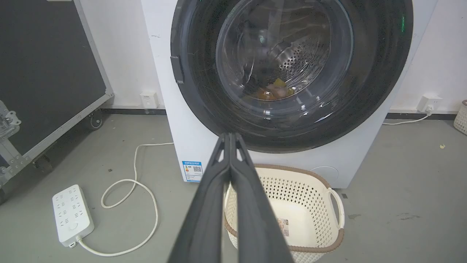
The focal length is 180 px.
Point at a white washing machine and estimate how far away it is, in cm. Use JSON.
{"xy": [282, 70], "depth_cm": 46.5}
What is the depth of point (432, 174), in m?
0.718
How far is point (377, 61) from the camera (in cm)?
36.6
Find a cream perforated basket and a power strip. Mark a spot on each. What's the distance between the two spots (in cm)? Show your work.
Cream perforated basket: pixel (299, 191), depth ≈ 60.3 cm
Power strip: pixel (73, 220), depth ≈ 57.7 cm
Offset across the image ≈ 76.9 cm
Depth offset = 60.3 - 57.7 = 2.6 cm
Total distance = √(offset across the image² + depth offset²) = √(76.9² + 2.6²) = 76.9 cm
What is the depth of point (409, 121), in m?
1.031
